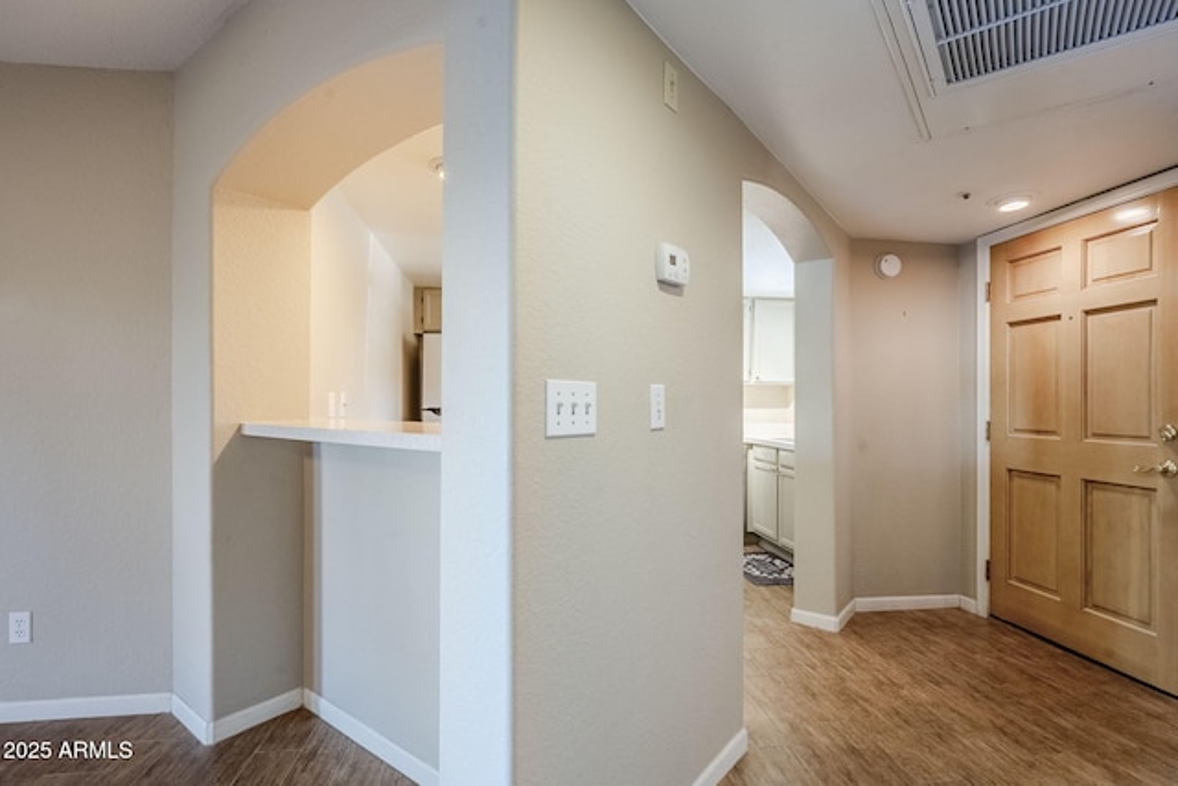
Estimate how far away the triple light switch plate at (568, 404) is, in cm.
122.0
